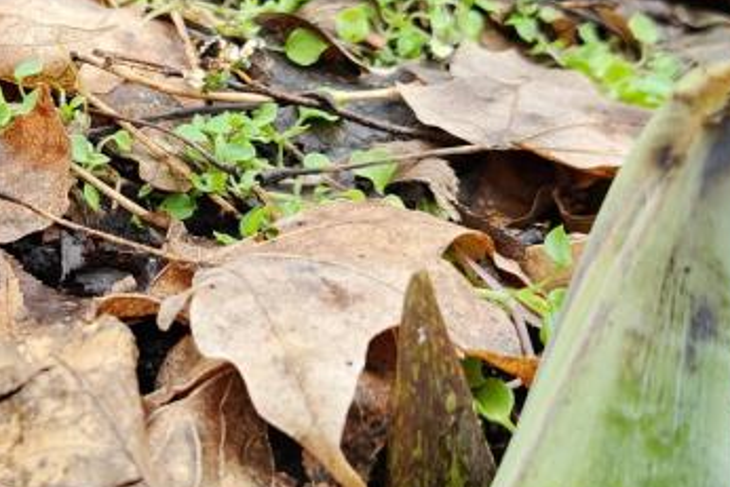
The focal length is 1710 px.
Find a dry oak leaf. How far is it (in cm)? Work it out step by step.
Pixel: (330, 313)
Edges: (199, 351), (490, 249)
Apparent span = √((490 - 199)² + (351 - 249)²) = 308 px
Actual span ≈ 6.3 cm
Distance = focal length × actual span / apparent span = 1710 × 6.3 / 308 = 35.0 cm
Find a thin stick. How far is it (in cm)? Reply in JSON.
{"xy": [93, 230], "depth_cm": 38.9}
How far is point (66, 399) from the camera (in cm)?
31.0
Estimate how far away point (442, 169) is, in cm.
45.6
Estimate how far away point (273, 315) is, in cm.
34.0
